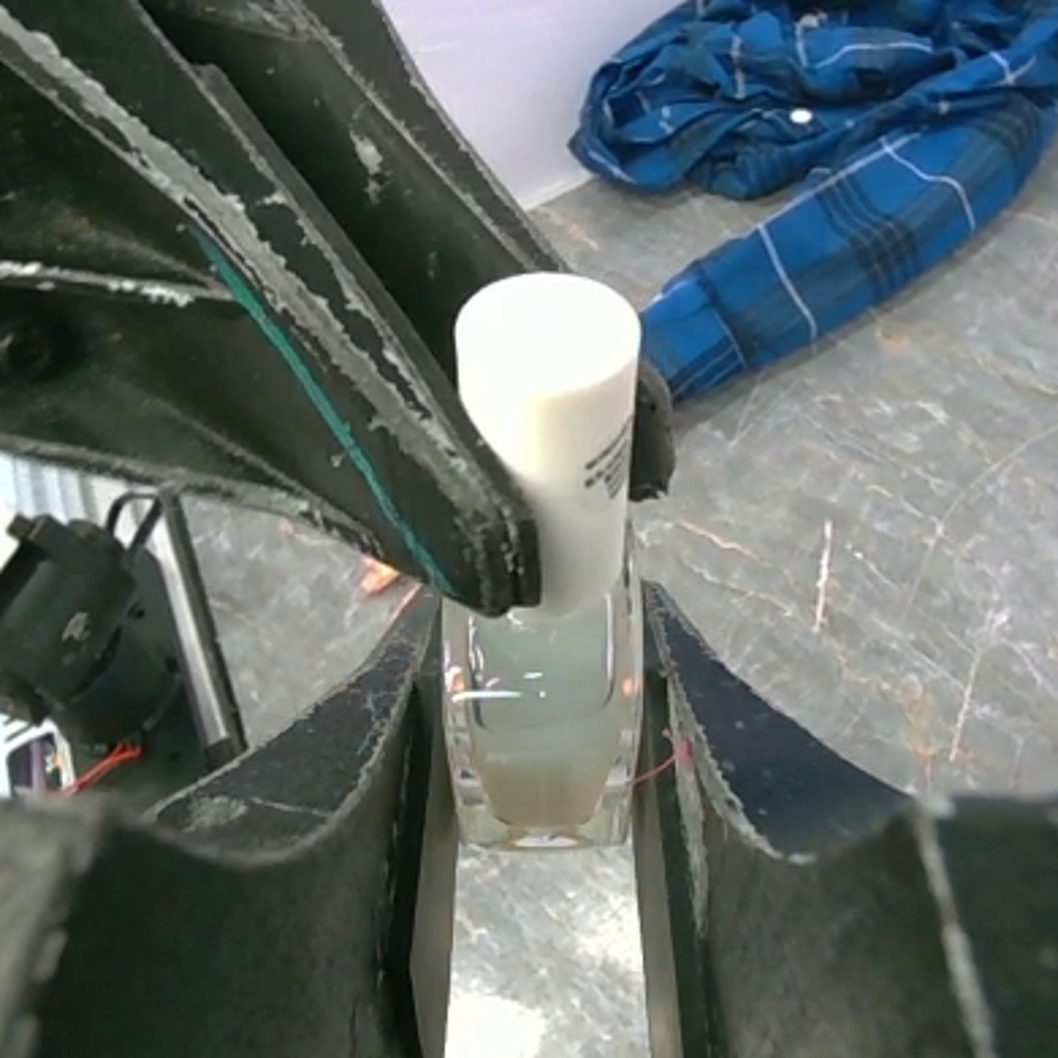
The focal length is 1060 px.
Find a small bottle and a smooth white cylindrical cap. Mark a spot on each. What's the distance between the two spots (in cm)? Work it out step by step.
Small bottle: at (541, 679), depth ≈ 10.7 cm
Smooth white cylindrical cap: at (546, 340), depth ≈ 8.7 cm
Gap in the image plane ≈ 3.2 cm
Depth gap = 10.7 − 8.7 = 2.0 cm
Straight-line distance = √(gap in the image plane² + depth gap²) = √(3.2² + 2.0²) = 3.8 cm
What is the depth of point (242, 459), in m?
0.112
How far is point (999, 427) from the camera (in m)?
0.590
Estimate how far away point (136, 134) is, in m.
0.091
